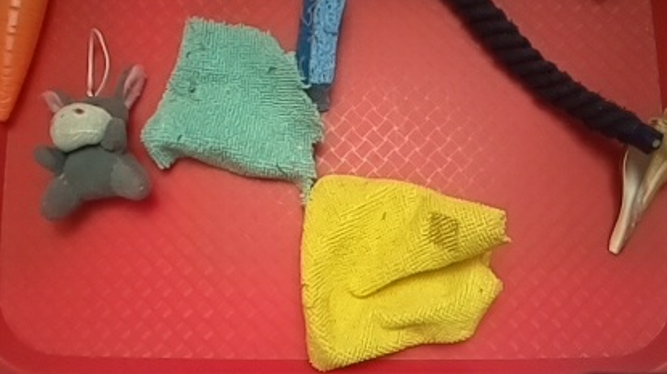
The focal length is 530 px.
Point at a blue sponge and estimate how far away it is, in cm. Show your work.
Pixel: (319, 18)
Edge pixels: (297, 35), (338, 41)
Size in the image = √((338 - 297)² + (41 - 35)²) = 41 px
Real size ≈ 2.3 cm
Depth = focal length · real size / size in the image = 530 · 2.3 / 41 = 29.7 cm
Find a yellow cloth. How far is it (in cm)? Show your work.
Pixel: (388, 268)
Edge pixels: (405, 182), (405, 349)
Size in the image = 349 - 182 = 167 px
Real size ≈ 8.6 cm
Depth = focal length · real size / size in the image = 530 · 8.6 / 167 = 27.3 cm
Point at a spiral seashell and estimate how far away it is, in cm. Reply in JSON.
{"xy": [650, 170], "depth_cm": 27.5}
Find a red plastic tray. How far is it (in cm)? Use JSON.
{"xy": [163, 323], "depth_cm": 29.2}
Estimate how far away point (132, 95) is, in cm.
29.8
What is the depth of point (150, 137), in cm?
28.9
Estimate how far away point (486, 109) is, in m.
0.298
